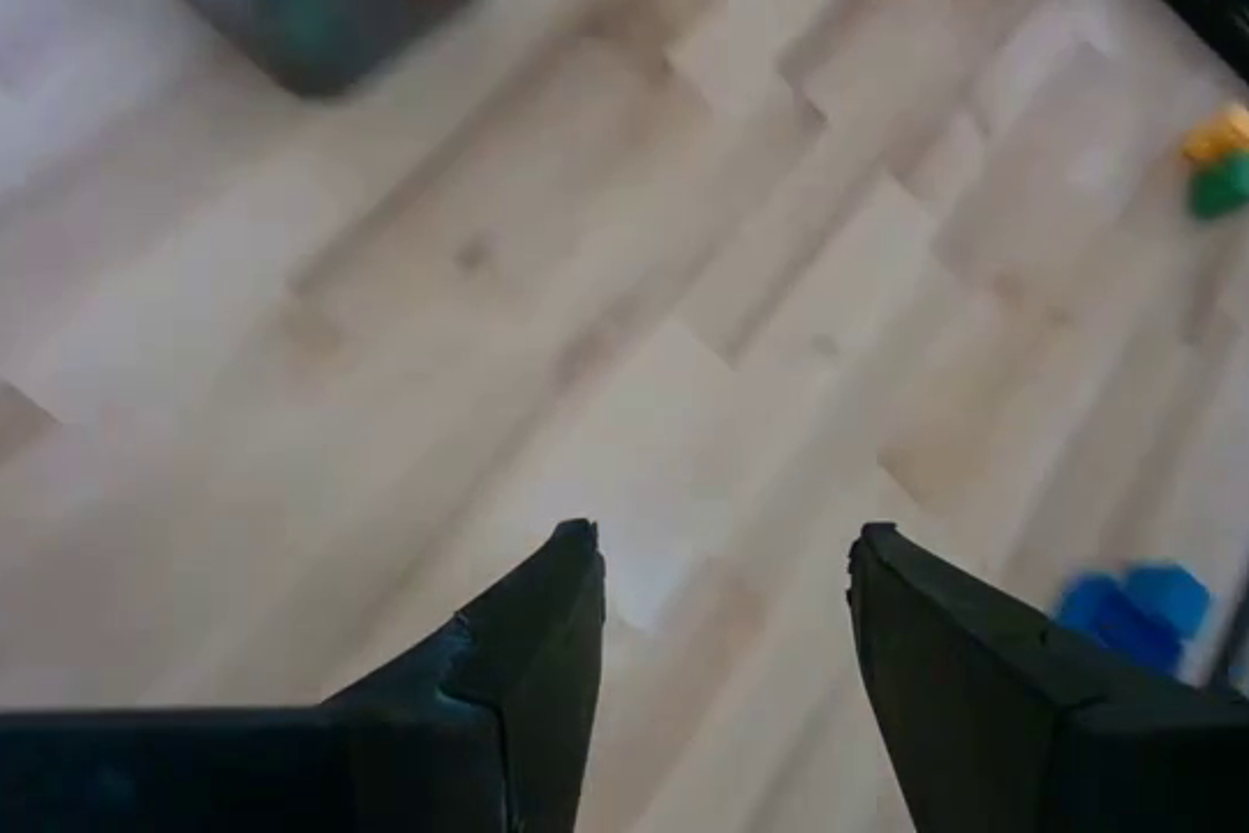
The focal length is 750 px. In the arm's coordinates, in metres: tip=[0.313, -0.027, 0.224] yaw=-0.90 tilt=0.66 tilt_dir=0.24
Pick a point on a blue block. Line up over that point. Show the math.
Blue block: at (1166, 591)
Going straight down, the gripper lands at: (523, 589)
Gap right in the picture: about 0.328 m
Gap up in the picture: about -0.001 m
Picture right, in the arm's axes = (cos(yaw), sin(yaw)) = (cos(-0.90), sin(-0.90)) = (0.622, -0.783)
Picture up, in the arm's axes = (-sin(yaw), cos(yaw)) = (0.783, 0.622)
Move = gap right * picture right + gap up * picture up = 0.328 * (0.622, -0.783) + (-0.001) * (0.783, 0.622) = (0.203, -0.257) m
Goal = tip + move = (0.313, -0.027) + (0.203, -0.257) = (0.516, -0.284) m
Distance to move = sqrt(0.203^2 + (-0.257)^2) = 0.328 m
Lined up already (within 0.02 m)? 0.328 >= 0.02, so no
